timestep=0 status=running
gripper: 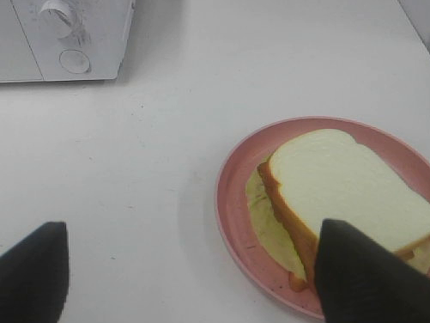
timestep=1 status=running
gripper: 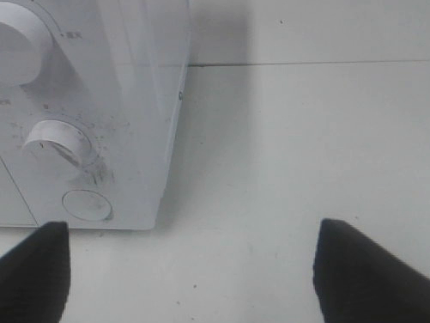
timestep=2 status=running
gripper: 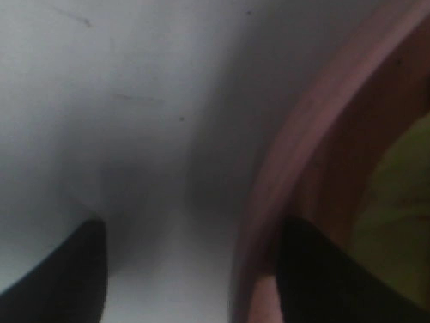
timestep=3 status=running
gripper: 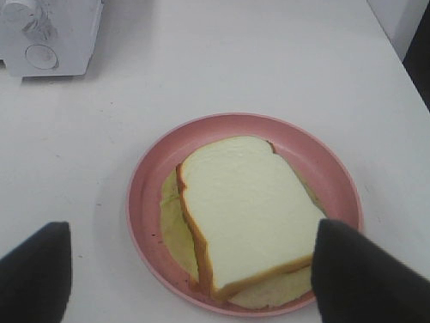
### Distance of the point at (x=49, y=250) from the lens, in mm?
100

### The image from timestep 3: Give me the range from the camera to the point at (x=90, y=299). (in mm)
358

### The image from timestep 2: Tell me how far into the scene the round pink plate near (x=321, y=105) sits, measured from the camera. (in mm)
108

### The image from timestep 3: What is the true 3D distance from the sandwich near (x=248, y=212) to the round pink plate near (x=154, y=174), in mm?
114

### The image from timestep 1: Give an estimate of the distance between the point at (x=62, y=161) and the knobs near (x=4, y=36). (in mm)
82

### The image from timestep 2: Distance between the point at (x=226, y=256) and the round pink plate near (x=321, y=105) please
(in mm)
56

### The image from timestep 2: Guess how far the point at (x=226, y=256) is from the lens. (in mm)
135

